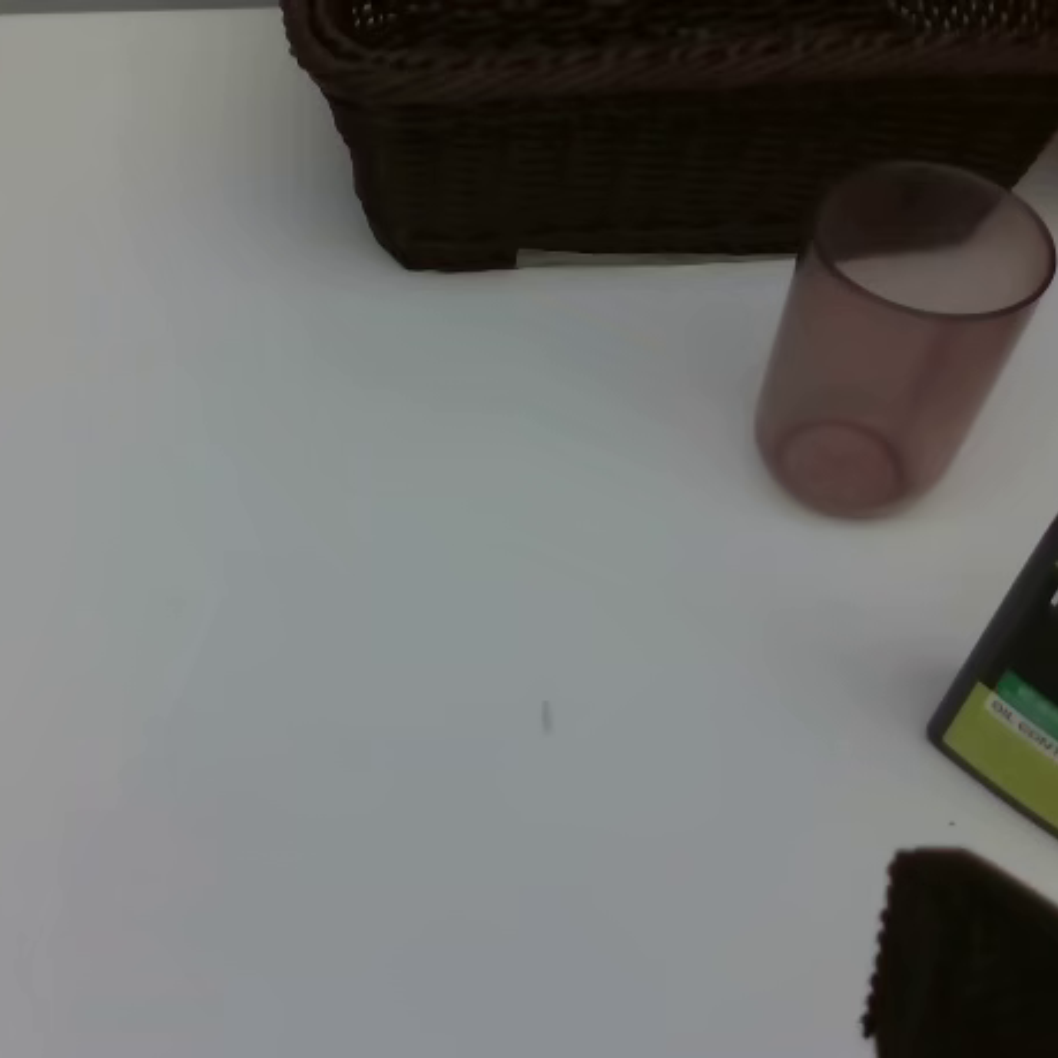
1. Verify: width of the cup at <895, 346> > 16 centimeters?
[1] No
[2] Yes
[1] No
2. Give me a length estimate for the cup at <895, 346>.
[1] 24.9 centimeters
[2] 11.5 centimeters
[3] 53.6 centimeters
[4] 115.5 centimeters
[2] 11.5 centimeters
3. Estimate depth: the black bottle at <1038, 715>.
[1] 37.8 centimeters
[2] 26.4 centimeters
[1] 37.8 centimeters
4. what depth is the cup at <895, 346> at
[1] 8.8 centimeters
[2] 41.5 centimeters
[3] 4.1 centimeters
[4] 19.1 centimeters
[2] 41.5 centimeters
